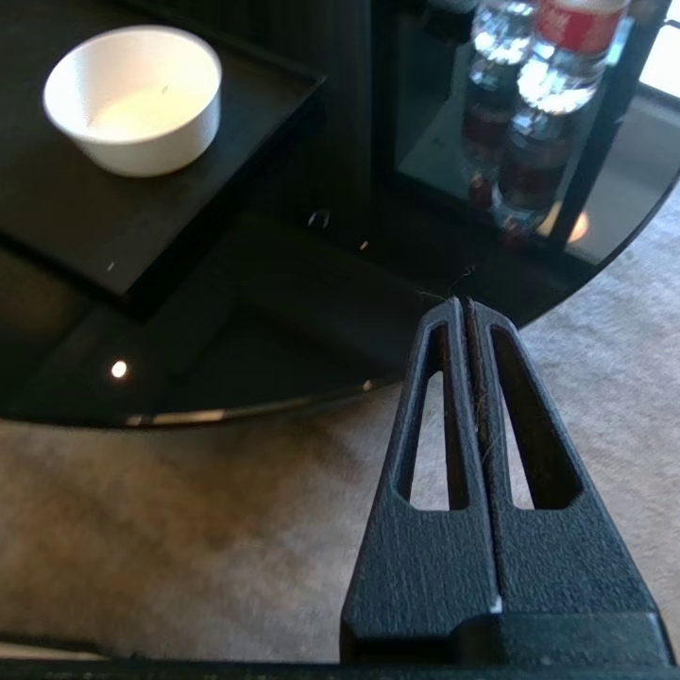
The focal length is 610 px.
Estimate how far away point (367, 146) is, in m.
0.49
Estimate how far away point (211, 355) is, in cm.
38.9
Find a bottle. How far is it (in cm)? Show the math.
Pixel: (568, 55)
Edge pixels: (534, 40), (605, 61)
Size in the image = sqrt((605 - 534)**2 + (61 - 40)**2) = 74 px
Real size ~ 5.7 cm
Depth = focal length * real size / size in the image = 610 * 5.7 / 74 = 47.0 cm
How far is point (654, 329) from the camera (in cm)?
93.6
